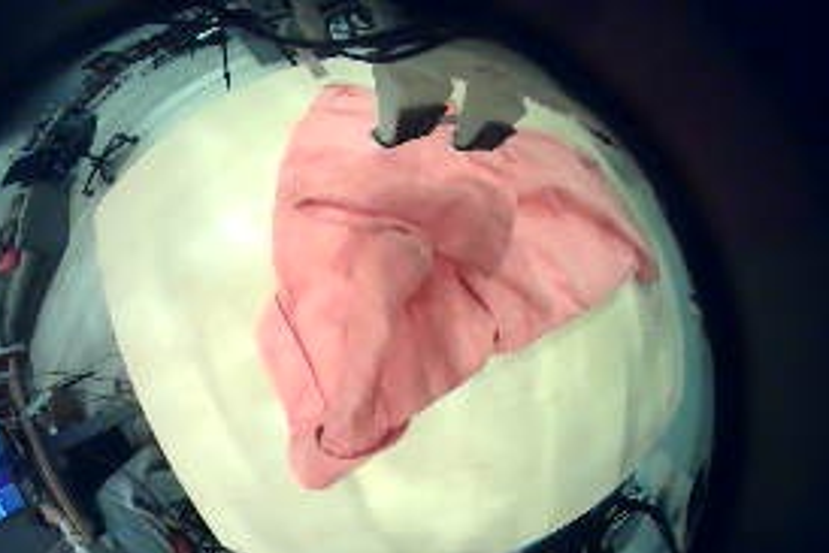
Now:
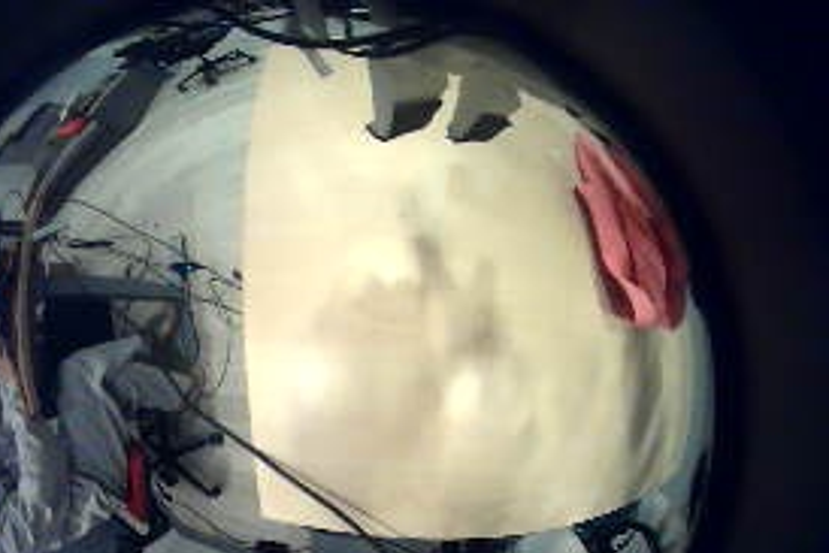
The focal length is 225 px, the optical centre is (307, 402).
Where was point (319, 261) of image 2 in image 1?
[203, 465]
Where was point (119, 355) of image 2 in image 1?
[138, 472]
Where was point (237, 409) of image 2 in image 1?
hidden
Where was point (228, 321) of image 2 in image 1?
hidden
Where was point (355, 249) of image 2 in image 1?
[215, 455]
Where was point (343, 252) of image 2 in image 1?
[211, 458]
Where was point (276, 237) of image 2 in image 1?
[178, 452]
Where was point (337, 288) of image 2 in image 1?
[218, 478]
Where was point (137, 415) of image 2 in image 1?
[171, 502]
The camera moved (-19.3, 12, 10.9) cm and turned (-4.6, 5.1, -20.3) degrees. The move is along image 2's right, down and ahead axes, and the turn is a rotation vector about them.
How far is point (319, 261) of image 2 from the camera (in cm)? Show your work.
Same point in image 1: (203, 465)
Lens distortion: too large to triangulate
Depth ≈ 16.6 cm
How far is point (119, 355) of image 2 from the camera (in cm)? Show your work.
Same point in image 1: (138, 472)
Lens distortion: too large to triangulate
Depth ≈ 62.2 cm
